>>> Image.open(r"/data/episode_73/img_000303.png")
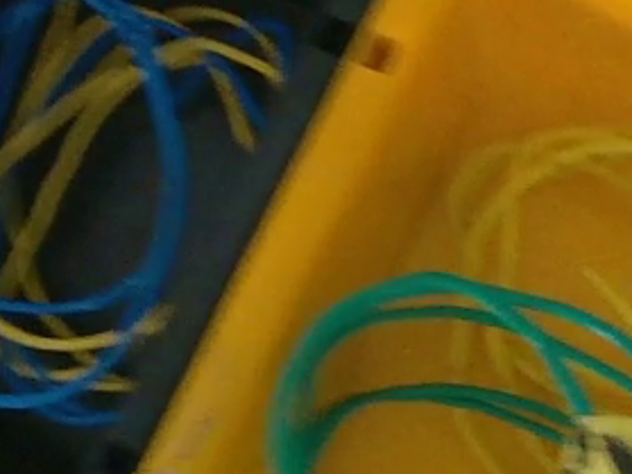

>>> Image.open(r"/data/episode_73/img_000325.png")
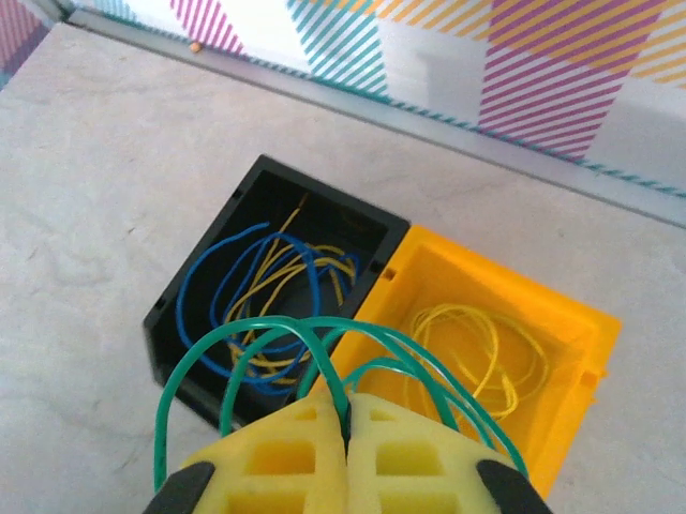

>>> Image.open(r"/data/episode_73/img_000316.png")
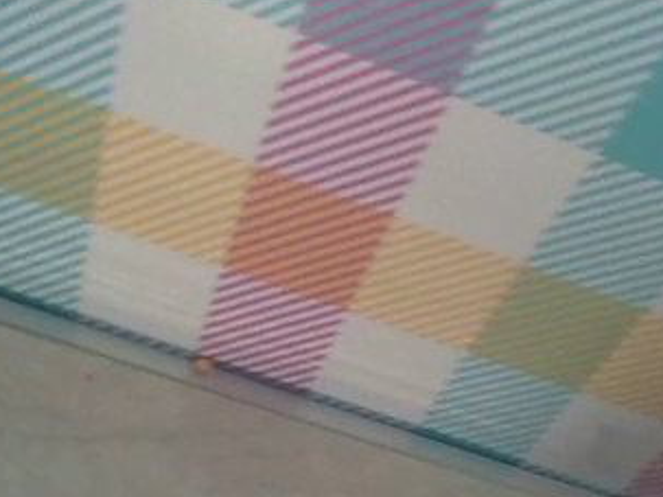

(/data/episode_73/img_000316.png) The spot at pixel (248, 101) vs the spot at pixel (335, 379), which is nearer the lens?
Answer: spot at pixel (248, 101)
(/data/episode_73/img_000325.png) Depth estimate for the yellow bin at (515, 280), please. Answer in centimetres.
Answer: 22.7
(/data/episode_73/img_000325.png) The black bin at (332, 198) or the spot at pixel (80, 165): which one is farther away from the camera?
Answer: spot at pixel (80, 165)
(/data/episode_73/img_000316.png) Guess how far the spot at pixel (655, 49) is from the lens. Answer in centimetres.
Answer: 43.4
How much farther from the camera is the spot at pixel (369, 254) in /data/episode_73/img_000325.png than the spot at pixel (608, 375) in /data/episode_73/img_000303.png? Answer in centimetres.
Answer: 13.0
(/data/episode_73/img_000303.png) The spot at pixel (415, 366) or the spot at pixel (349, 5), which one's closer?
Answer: spot at pixel (349, 5)
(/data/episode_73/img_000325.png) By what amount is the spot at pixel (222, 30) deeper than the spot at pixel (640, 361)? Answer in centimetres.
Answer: 17.2
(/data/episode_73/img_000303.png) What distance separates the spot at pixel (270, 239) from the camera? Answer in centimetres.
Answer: 16.5
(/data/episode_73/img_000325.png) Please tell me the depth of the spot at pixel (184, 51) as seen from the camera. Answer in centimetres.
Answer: 49.3
